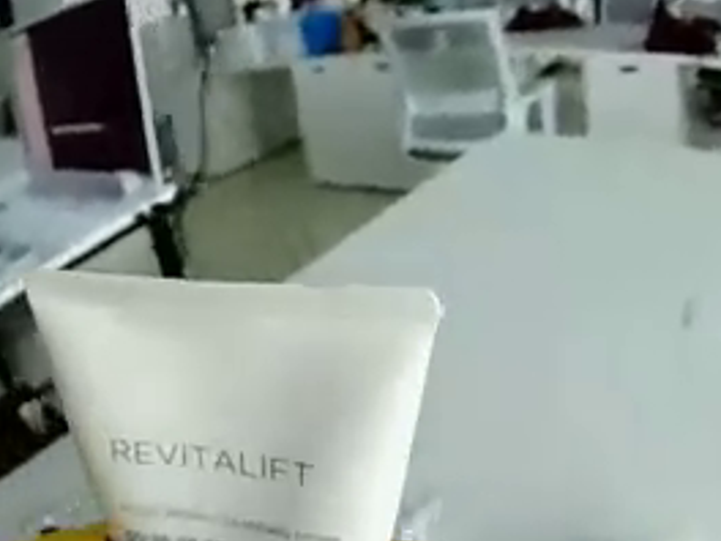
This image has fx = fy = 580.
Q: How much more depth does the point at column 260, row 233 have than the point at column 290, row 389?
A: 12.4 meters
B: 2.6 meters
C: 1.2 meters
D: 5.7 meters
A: B
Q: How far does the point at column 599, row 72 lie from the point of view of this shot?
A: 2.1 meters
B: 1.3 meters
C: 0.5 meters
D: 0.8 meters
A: A
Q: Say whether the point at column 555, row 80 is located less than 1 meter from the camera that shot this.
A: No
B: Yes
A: A
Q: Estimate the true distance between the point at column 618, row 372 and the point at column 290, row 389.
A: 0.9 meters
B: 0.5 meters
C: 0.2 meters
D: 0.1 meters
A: B
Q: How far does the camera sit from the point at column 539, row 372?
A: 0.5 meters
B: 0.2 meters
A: A
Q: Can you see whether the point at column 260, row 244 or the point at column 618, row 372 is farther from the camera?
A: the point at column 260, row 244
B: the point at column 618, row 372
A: A
